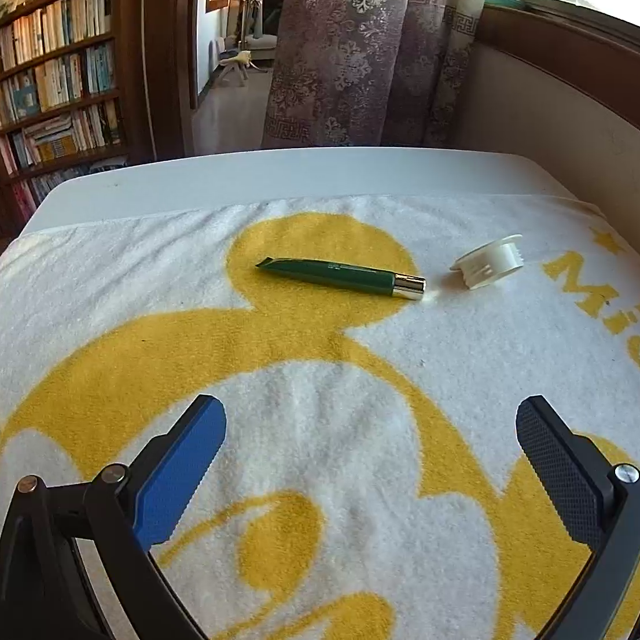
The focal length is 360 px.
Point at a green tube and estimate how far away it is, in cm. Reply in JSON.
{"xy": [308, 270], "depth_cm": 26.0}
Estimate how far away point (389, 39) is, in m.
0.54
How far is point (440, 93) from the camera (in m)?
0.77
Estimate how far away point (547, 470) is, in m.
0.08
